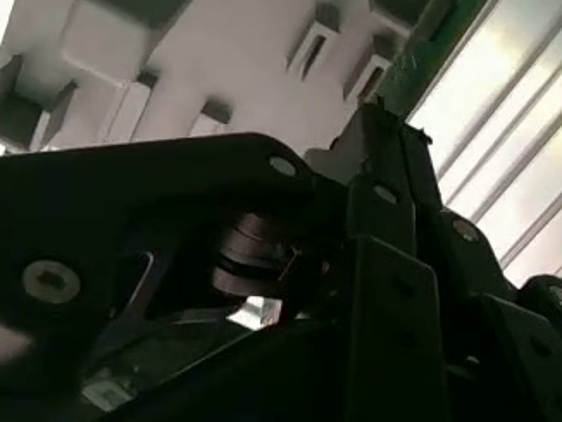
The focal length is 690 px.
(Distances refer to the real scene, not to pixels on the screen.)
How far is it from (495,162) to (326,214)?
32.6 centimetres

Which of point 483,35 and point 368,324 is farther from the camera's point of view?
point 483,35

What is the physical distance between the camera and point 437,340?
0.088m

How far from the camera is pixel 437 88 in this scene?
396 mm

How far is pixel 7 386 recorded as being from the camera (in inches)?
2.92

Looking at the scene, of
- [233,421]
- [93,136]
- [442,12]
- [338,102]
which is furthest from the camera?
[93,136]

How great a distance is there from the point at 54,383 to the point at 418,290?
49 millimetres

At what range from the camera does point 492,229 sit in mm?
446

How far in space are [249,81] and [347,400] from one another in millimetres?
341

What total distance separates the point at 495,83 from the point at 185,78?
0.595 feet

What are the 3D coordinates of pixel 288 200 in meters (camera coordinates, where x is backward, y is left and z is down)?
(-0.114, -0.001, -0.002)

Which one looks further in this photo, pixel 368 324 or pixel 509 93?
pixel 509 93

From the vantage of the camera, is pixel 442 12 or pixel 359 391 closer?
pixel 359 391

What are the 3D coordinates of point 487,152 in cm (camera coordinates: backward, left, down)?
(-41.6, -12.8, -3.6)

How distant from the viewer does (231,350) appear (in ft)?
0.270

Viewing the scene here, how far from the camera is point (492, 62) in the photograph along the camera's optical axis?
38.3 cm

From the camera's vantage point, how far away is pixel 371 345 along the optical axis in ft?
0.266

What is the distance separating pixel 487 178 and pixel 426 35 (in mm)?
278

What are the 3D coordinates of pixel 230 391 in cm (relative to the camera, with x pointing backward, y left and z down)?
(-7.6, 0.5, 2.0)

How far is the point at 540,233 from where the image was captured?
443 mm

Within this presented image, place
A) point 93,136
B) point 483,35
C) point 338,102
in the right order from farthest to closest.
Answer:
point 93,136
point 338,102
point 483,35

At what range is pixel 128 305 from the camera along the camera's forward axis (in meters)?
0.099

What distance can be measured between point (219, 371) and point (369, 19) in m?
0.323
